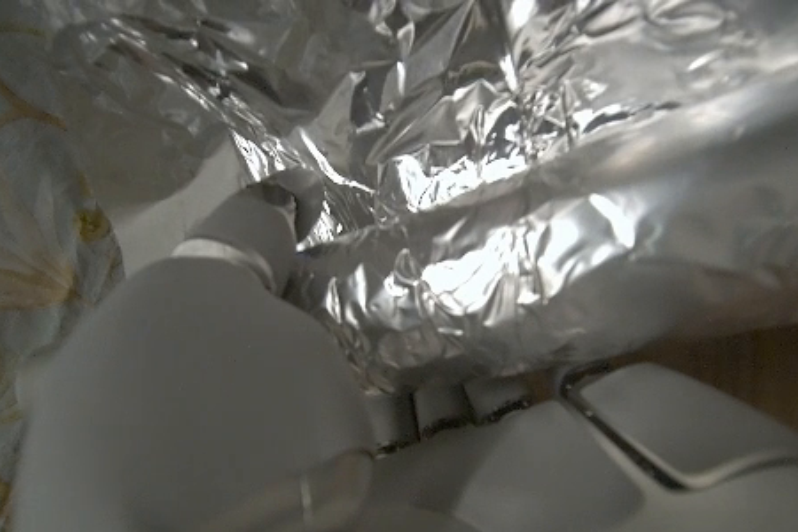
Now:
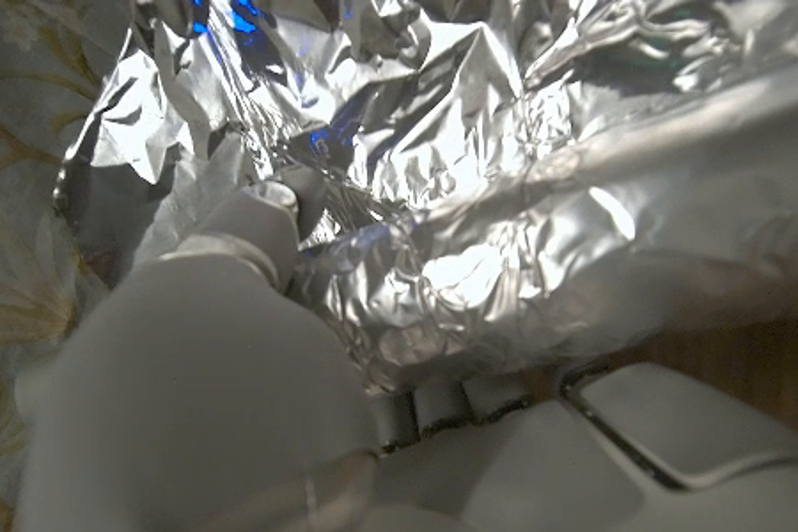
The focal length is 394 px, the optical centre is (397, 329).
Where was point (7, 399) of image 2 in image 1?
[4, 370]
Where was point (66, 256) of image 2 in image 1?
[67, 221]
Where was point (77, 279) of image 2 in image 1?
[79, 246]
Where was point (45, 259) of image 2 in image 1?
[45, 224]
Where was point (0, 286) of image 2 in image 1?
out of view
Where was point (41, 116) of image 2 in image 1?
[43, 73]
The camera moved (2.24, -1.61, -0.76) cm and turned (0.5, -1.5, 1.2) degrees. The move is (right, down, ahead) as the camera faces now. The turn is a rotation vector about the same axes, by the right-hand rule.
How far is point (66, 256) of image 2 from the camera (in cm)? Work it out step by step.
Same point in image 1: (67, 221)
Lens distortion: small, but non-square pixels can throw off triangulation
Depth ~ 36.5 cm
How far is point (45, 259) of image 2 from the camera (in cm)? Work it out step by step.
Same point in image 1: (45, 224)
Lens distortion: small, but non-square pixels can throw off triangulation
Depth ~ 35.5 cm
